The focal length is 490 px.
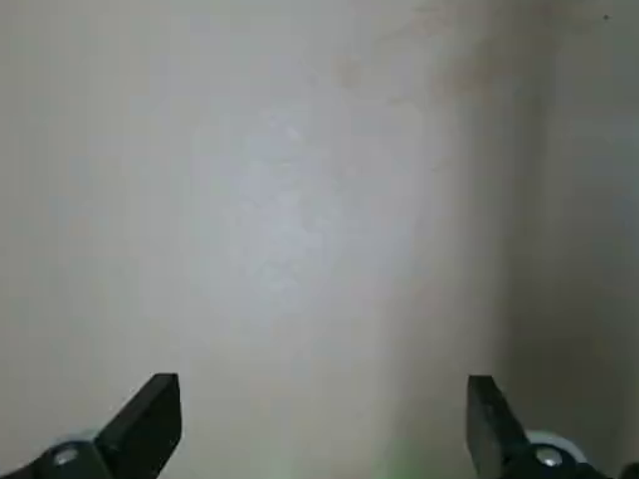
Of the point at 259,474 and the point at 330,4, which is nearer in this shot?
the point at 330,4

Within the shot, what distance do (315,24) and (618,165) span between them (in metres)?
0.36

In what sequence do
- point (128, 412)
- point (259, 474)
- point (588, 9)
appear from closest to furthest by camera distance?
point (128, 412) → point (588, 9) → point (259, 474)

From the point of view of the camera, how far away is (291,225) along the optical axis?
0.58 m

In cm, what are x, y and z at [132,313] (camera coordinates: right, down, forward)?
(-23.8, 9.5, 64.5)

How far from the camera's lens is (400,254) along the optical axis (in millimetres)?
571

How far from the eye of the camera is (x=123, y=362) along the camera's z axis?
0.67 metres

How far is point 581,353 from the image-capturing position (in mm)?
578

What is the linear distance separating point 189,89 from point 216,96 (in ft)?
0.10

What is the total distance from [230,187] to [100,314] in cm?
25.1

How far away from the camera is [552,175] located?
52.0cm

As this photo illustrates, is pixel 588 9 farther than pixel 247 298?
No

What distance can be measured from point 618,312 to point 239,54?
52.7 centimetres

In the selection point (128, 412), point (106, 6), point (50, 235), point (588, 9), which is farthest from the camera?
point (50, 235)

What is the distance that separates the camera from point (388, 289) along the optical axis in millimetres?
587

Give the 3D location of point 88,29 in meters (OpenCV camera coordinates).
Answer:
(-0.253, -0.231, 0.543)

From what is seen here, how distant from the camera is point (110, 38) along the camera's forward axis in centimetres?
54.3

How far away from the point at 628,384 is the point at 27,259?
77.0 centimetres

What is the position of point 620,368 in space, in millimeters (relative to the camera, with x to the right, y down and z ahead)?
(370, 160, 577)

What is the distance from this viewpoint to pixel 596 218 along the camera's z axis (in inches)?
20.75

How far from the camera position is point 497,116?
509mm

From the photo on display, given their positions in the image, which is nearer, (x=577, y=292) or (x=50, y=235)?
(x=577, y=292)

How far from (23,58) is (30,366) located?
0.40 metres
